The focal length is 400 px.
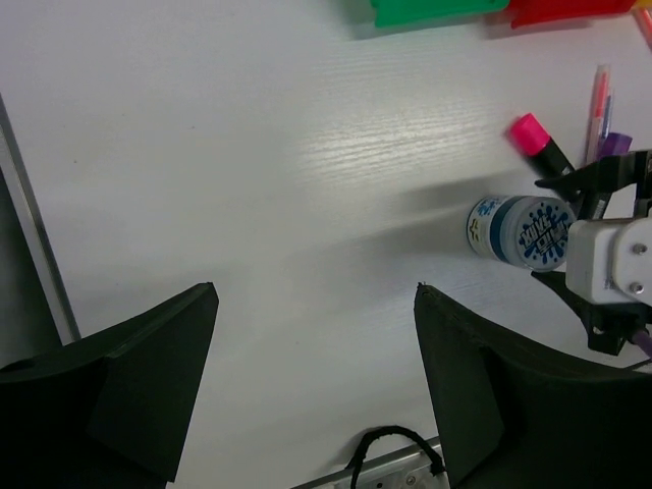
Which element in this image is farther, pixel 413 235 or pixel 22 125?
pixel 413 235

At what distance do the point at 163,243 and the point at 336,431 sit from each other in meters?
0.241

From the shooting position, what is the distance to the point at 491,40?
372mm

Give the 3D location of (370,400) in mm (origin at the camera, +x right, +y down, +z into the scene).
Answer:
(40, 154, 393)

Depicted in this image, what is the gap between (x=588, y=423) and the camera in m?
0.052

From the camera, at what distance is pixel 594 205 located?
39.8 centimetres

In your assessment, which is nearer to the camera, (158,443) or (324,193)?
(158,443)

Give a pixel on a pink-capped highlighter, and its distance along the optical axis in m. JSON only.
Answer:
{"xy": [535, 141], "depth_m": 0.380}

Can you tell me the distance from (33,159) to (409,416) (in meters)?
0.403

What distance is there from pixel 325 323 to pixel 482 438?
28.9cm

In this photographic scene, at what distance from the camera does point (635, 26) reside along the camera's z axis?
406mm

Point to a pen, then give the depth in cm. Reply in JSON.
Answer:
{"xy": [599, 102], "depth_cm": 40.5}

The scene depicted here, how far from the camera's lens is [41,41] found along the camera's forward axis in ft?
0.957

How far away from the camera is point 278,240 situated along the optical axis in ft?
1.150

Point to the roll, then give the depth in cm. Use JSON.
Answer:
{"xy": [520, 229], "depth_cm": 32.6}

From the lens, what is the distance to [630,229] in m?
0.195

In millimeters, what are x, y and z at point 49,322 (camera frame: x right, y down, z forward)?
(-228, 63, 321)

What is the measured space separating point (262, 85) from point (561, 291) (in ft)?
0.978

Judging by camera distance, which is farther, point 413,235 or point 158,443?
point 413,235

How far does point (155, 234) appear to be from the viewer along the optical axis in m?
0.327
